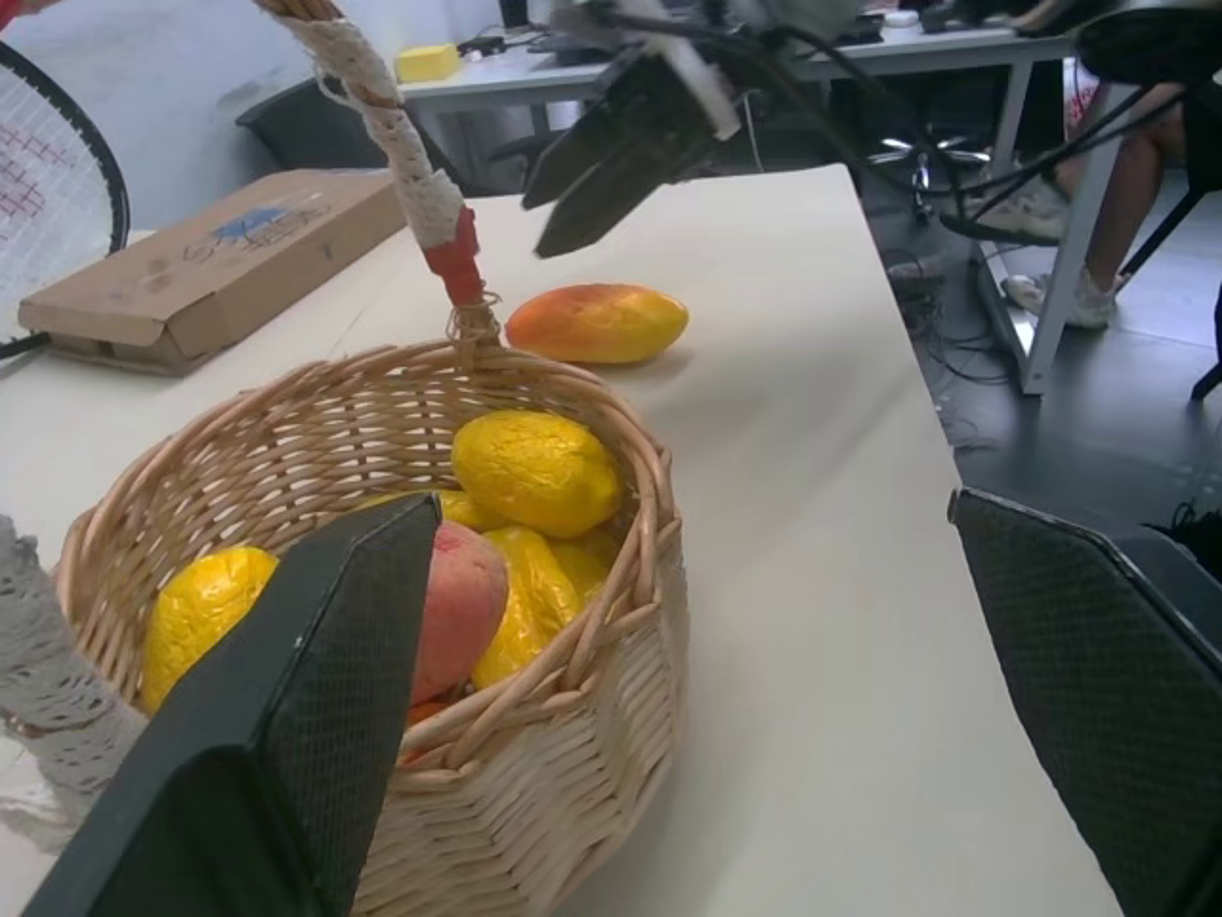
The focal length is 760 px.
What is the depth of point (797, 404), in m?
0.427
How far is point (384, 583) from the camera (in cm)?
8.1
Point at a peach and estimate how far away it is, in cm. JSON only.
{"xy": [587, 323], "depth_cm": 46.5}
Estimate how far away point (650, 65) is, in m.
0.308
